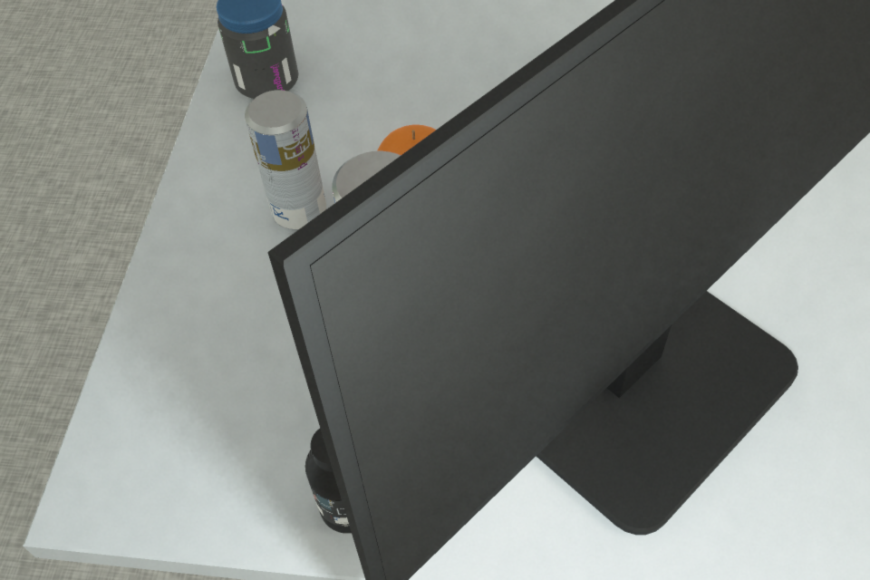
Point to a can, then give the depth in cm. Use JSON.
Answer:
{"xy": [286, 157], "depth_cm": 79.4}

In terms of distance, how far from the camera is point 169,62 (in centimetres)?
233.8

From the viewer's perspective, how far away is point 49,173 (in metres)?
2.13

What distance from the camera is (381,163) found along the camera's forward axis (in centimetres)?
77.5

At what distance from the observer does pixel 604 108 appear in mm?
385

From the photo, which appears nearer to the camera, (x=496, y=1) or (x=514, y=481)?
(x=514, y=481)

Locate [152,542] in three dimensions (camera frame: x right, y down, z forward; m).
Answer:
(-0.215, 0.192, 0.706)

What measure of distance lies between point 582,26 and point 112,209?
1.88 m

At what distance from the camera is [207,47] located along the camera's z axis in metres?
2.37

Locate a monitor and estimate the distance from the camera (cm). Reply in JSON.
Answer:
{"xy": [571, 269], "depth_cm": 46.9}

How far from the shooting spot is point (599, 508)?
0.70 meters

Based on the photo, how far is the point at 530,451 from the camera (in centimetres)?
61.6

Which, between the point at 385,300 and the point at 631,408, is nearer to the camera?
the point at 385,300

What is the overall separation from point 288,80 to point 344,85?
0.198 ft

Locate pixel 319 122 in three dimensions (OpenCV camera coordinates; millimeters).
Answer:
(-120, -173, 960)

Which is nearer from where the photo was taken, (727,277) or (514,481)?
(514,481)

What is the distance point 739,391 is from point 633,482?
0.12 metres

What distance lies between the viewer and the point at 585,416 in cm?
74.4

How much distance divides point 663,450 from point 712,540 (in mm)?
75
